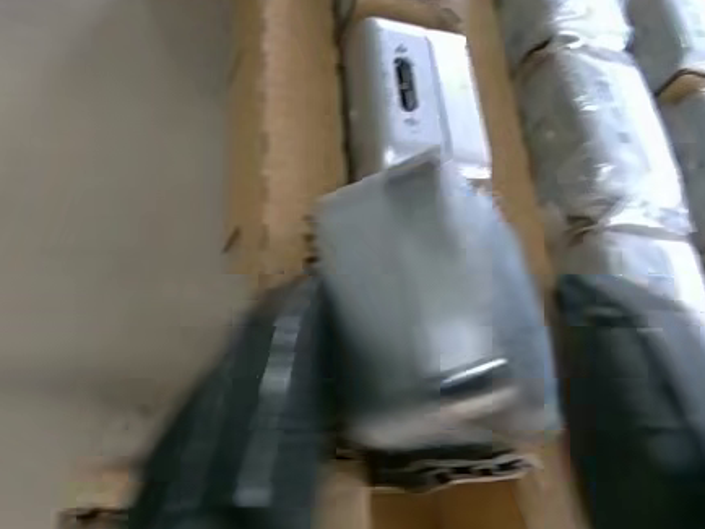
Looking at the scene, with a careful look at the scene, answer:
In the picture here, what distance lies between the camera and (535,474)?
4.02 inches

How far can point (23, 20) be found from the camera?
15.3 centimetres

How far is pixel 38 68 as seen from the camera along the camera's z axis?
0.488 feet

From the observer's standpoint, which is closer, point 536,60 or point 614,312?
point 614,312

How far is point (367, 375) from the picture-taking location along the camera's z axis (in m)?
0.084

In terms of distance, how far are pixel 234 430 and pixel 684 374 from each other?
1.84 inches

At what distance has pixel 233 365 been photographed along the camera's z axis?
0.074 meters

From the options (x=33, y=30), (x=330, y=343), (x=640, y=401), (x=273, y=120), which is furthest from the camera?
(x=33, y=30)

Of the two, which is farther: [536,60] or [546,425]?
[536,60]

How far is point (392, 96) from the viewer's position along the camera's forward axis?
11.8 cm

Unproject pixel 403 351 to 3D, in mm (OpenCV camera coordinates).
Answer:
(7, 11, 81)

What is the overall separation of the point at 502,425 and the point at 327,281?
31 mm

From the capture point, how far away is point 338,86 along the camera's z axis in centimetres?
12.8

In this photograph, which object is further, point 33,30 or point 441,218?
point 33,30

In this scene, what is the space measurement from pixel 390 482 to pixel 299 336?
2.7 cm

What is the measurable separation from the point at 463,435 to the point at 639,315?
0.026 meters

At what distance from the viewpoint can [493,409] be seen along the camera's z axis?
0.251 ft

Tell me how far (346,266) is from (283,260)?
0.061 feet

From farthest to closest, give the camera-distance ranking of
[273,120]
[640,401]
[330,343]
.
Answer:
[273,120]
[330,343]
[640,401]

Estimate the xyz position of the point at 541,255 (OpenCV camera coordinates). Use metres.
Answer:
(0.038, -0.002, 0.128)

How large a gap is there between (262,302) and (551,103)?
8.8 centimetres

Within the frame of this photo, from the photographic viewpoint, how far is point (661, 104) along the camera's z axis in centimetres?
16.0

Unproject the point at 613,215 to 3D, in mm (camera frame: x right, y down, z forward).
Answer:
(53, -10, 129)
